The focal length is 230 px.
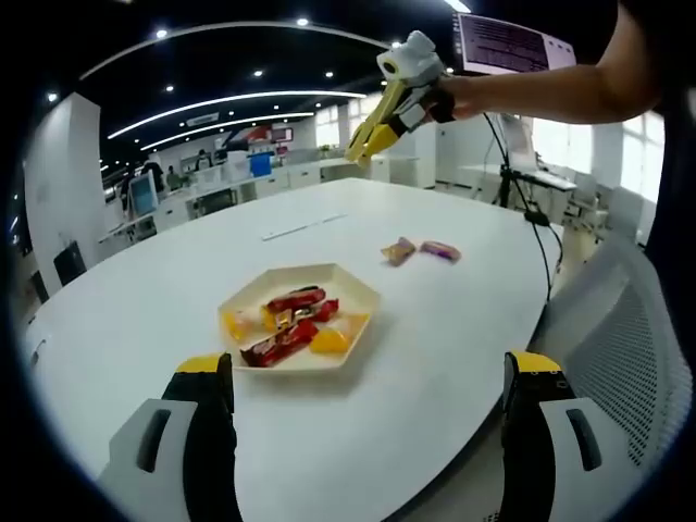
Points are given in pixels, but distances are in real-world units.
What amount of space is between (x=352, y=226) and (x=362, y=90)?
241.98 inches

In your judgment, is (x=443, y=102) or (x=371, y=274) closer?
(x=443, y=102)

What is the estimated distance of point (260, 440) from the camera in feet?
0.47

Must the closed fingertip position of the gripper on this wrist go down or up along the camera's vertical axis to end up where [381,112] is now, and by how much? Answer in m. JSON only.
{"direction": "up", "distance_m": 0.250}

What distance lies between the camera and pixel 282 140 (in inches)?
187.92

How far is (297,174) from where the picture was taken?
2465 millimetres

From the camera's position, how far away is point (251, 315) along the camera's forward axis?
10.36 inches

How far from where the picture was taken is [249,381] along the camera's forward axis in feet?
0.68

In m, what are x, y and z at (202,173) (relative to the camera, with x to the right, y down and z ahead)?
(-1.623, -0.872, 1.796)

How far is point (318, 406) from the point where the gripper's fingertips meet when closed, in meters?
0.12

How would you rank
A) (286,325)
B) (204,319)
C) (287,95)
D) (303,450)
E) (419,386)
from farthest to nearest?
(287,95)
(204,319)
(286,325)
(419,386)
(303,450)

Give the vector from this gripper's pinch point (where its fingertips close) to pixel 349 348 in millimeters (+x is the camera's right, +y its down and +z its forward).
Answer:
(-11, 43, 105)

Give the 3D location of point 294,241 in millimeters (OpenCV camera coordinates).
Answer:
(-167, -42, 541)

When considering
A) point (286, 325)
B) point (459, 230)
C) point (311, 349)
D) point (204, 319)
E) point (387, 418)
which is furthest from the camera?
point (459, 230)

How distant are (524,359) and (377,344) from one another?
0.19m

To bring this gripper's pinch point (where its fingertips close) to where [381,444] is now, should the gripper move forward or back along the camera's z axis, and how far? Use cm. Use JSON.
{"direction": "forward", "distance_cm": 2.5}

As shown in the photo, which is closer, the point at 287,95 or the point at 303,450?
the point at 303,450

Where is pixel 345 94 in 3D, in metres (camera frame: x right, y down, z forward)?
(-0.458, -4.327, 4.875)

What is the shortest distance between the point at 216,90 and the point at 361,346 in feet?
18.57

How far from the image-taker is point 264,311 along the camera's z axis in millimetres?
280

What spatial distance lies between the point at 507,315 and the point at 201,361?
1.130 ft

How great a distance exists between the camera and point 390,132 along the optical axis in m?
0.26

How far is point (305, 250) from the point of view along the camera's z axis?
0.49 m

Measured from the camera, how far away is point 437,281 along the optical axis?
367 millimetres

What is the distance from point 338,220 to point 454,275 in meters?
0.40

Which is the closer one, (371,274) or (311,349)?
(311,349)

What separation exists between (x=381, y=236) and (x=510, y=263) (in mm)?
300
